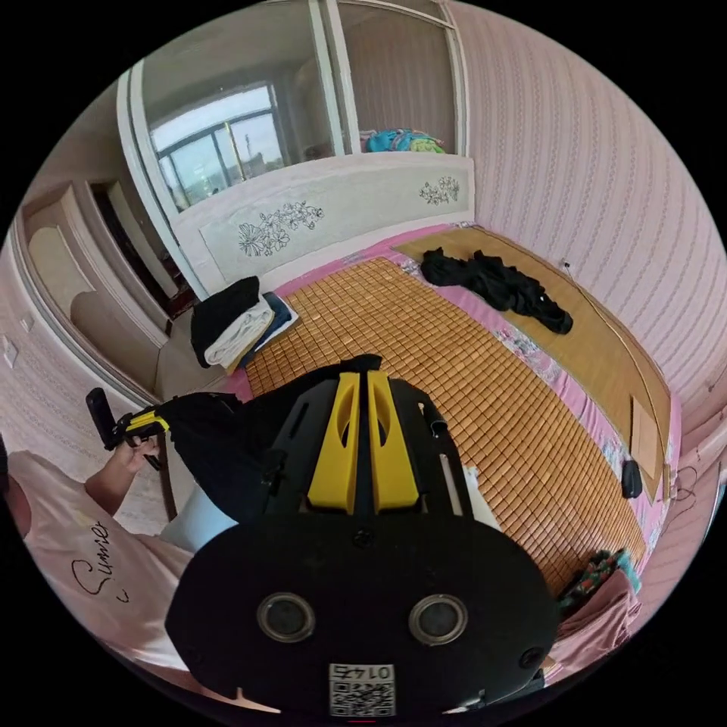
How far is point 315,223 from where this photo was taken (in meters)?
0.876

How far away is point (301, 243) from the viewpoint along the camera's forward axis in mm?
908

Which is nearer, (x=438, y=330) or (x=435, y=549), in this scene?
(x=435, y=549)

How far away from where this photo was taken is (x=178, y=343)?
186.8cm

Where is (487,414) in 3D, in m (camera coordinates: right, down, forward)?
(0.356, 0.129, 0.551)

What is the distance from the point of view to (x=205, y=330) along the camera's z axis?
24.49 inches

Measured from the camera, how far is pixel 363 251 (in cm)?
109.3

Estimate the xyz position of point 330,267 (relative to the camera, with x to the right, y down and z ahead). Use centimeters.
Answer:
(-18.4, -53.9, 103.0)

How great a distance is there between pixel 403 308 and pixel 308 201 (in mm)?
685

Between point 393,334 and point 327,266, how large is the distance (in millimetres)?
605

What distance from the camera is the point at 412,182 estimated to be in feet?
3.049

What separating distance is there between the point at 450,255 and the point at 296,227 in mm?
823

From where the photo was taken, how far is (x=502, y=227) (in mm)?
1147

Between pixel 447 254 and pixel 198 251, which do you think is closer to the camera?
pixel 198 251

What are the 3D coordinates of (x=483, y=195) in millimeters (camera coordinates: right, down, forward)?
(869, -1286, 1087)

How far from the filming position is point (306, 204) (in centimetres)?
79.3

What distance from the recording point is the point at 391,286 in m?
0.898

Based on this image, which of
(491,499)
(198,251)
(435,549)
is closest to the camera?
(435,549)

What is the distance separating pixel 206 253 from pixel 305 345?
2.049 feet

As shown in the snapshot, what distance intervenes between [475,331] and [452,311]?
0.126 m

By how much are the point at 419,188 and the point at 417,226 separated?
0.804ft

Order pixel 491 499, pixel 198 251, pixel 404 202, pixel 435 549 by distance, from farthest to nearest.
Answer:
pixel 404 202 → pixel 198 251 → pixel 491 499 → pixel 435 549

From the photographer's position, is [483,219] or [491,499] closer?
[491,499]
